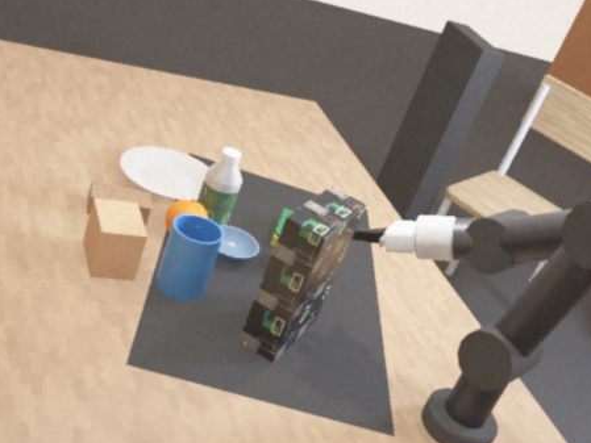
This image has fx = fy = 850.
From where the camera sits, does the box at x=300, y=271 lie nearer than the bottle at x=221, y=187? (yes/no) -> yes
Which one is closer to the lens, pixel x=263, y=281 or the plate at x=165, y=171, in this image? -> pixel x=263, y=281
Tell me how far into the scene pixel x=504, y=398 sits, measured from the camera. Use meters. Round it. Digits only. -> 1.3
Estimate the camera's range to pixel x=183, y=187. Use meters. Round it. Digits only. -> 1.6
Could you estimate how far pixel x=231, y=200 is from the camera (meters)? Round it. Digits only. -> 1.4
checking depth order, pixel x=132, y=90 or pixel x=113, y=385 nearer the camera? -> pixel x=113, y=385
